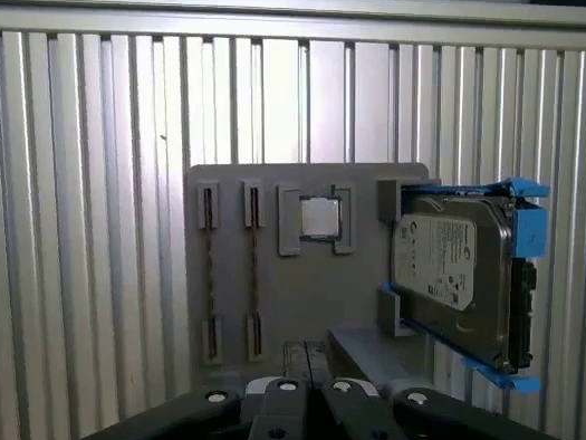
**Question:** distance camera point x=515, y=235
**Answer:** 240 millimeters.

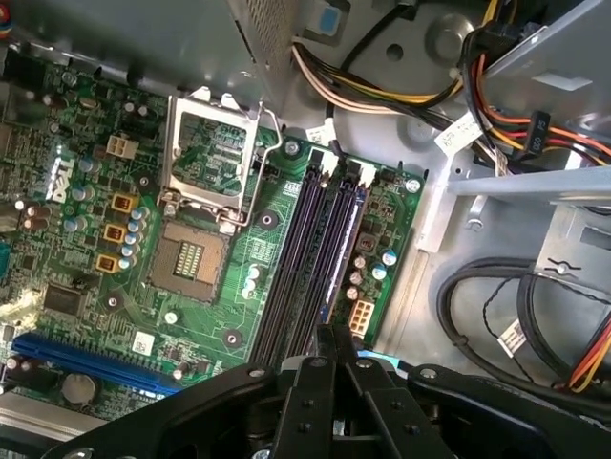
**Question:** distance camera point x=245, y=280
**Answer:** 221 millimeters.

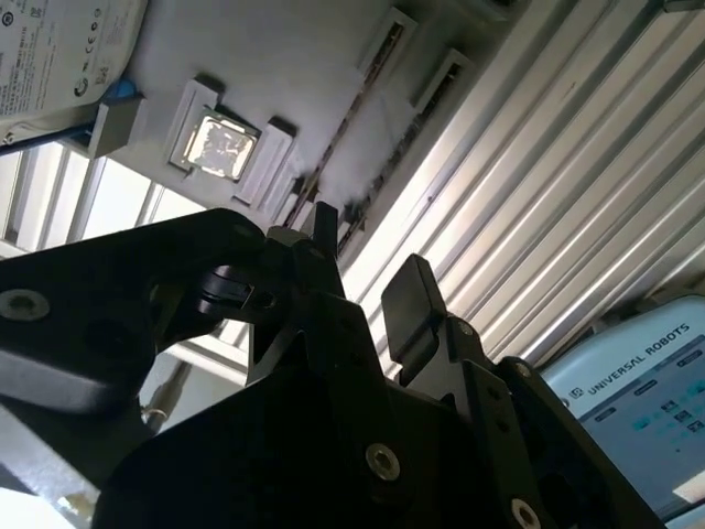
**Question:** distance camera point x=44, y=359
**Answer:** 60 millimeters.

